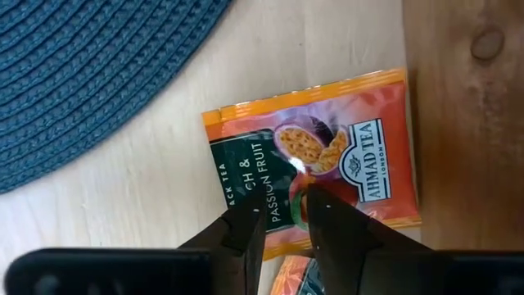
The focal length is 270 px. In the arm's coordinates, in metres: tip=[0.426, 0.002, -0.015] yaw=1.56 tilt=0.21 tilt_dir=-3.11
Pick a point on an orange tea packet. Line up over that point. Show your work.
Orange tea packet: pixel (321, 134)
Spot straight below the gripper: (289, 196)
Error right in the picture ≈ 0.010 m
Error up in the picture ≈ 0.027 m
Picture right, in the arm's axes = (cos(yaw), sin(yaw)) = (cos(1.56), sin(1.56)) = (0.011, 1.000)
Picture up, in the arm's axes = (-sin(yaw), cos(yaw)) = (-1.000, 0.011)
Move = error right × picture right + error up × picture up = 0.010 × (0.011, 1.000) + 0.027 × (-1.000, 0.011) = (-0.027, 0.010) m
New position = tip + move = (0.426, 0.002) + (-0.027, 0.010) = (0.399, 0.012) m
Length of the move = √((-0.027)² + 0.010²) = 0.029 m
Lined up already (within 0.02 m)? 0.029 ≥ 0.02, so no
